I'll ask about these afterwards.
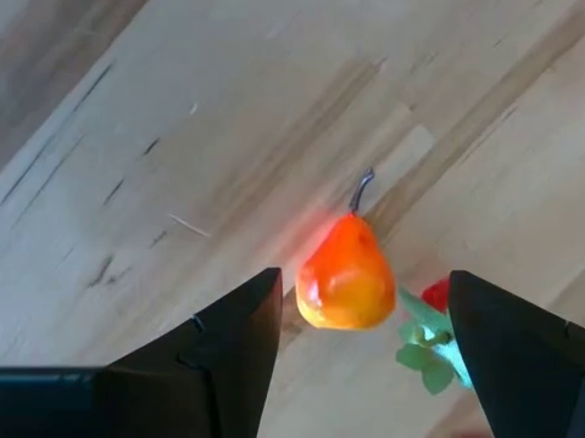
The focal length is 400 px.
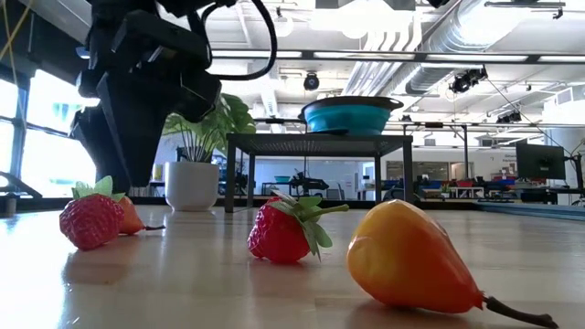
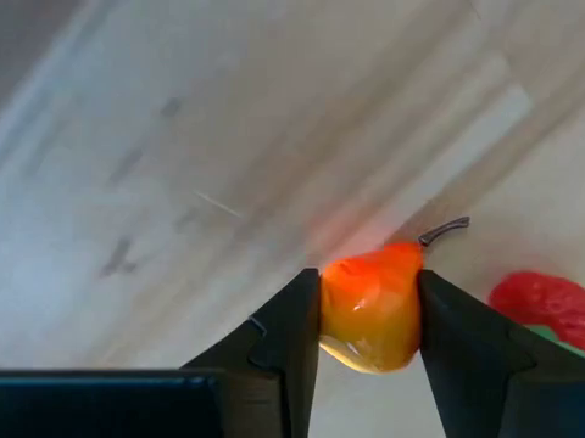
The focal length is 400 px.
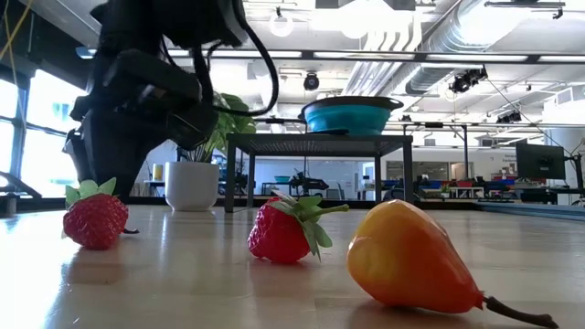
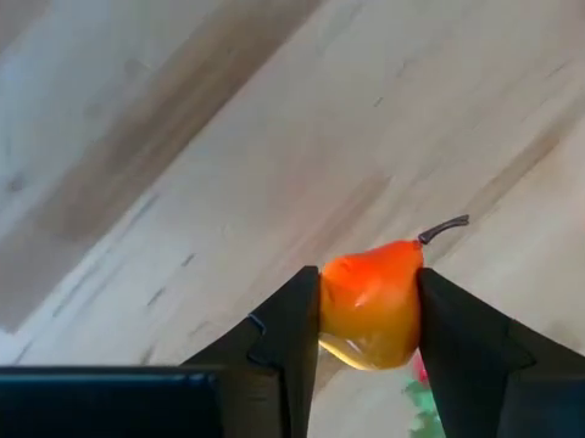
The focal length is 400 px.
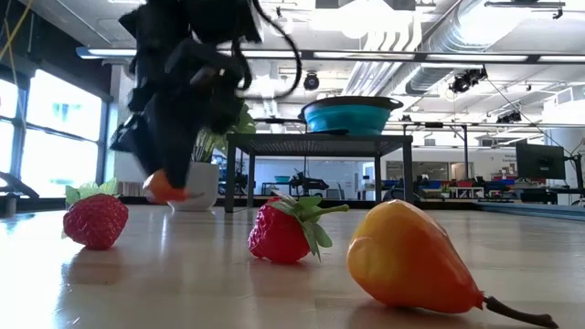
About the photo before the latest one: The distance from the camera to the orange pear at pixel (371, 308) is 0.09 m.
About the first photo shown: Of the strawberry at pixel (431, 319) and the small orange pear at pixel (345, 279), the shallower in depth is the small orange pear.
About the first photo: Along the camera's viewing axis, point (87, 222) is 0.12 m out.
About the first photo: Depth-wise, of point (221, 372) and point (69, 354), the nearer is point (221, 372).
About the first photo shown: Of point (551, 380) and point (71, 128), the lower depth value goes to point (551, 380).
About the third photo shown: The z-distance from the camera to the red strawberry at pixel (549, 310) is 0.10 m.
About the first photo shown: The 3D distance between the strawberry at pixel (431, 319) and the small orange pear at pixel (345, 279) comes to 0.05 m.
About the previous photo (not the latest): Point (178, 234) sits 0.12 m from the camera.
